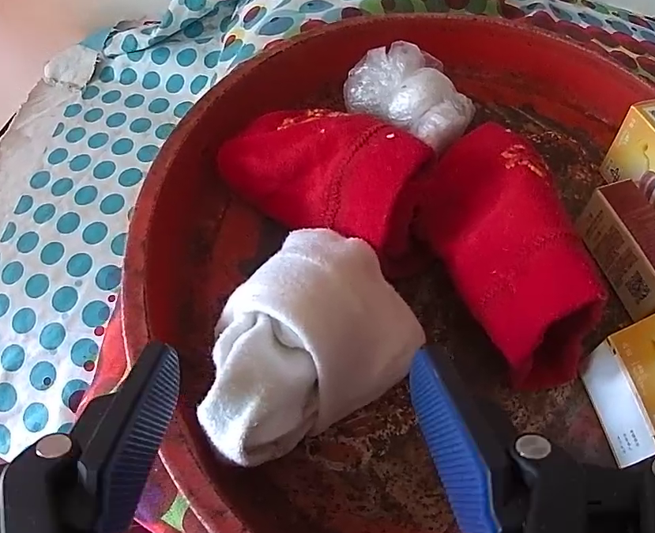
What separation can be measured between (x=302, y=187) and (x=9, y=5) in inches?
26.24

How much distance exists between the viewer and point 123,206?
1.332ft

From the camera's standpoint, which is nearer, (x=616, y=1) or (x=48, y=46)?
(x=616, y=1)

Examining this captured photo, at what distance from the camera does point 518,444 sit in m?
0.080

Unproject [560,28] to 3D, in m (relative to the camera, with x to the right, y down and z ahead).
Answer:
(0.196, -0.189, 0.330)

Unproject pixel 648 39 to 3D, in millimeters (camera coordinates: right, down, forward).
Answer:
(303, -199, 341)

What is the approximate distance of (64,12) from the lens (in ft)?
1.734

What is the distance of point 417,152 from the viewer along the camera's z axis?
6.38 inches

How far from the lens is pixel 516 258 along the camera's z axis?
0.504 ft

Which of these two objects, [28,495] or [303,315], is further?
[303,315]

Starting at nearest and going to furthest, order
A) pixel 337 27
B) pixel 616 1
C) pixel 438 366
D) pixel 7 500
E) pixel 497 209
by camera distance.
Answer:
pixel 7 500
pixel 438 366
pixel 497 209
pixel 337 27
pixel 616 1

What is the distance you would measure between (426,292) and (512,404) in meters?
0.060

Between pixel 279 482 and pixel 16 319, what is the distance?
0.302 m

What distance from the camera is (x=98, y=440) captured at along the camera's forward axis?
76 millimetres

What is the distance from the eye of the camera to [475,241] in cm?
16.9

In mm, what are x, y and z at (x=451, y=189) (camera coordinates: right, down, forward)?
(50, -30, 189)

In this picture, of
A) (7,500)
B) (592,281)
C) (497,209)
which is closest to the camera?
(7,500)

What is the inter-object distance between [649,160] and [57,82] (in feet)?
1.982

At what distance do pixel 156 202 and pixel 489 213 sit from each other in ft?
0.407

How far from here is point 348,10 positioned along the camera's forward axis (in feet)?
0.955

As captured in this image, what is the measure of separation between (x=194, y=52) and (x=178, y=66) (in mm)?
23

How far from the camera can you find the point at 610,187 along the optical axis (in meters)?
0.199

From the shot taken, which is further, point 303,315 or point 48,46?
point 48,46
